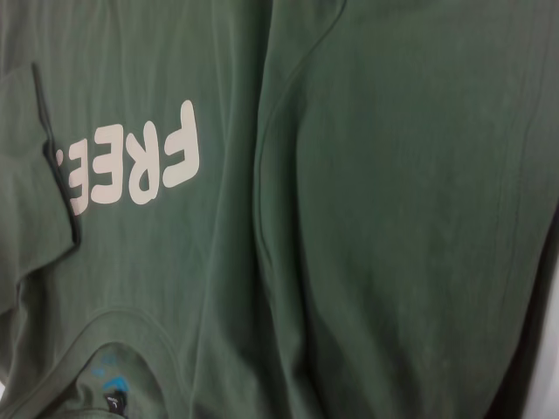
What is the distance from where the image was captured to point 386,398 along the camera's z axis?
0.210m

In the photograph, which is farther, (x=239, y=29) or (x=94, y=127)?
(x=94, y=127)

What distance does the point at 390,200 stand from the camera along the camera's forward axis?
0.703 ft

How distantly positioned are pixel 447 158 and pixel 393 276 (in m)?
0.050

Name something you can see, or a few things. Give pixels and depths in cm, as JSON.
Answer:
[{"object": "shirt", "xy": [376, 218], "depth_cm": 21.8}, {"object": "lettering", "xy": [134, 172], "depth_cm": 34.0}]

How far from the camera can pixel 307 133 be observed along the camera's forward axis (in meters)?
0.238

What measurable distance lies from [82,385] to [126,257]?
96 millimetres

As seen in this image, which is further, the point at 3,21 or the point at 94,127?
the point at 3,21

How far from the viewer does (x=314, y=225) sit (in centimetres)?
23.5

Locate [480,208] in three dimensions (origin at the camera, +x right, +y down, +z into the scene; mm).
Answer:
(71, -1, 192)

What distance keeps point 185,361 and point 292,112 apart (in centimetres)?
14.8

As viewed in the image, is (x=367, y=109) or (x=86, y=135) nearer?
(x=367, y=109)

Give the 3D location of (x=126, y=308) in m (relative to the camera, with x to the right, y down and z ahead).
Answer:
(-0.099, 0.060, 0.333)

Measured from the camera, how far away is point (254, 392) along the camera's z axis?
0.237 m

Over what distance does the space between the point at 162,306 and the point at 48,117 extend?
20.9cm

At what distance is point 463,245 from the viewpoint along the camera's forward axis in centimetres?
19.5

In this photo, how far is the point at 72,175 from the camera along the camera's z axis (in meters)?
0.392

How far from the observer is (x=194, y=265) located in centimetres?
29.4
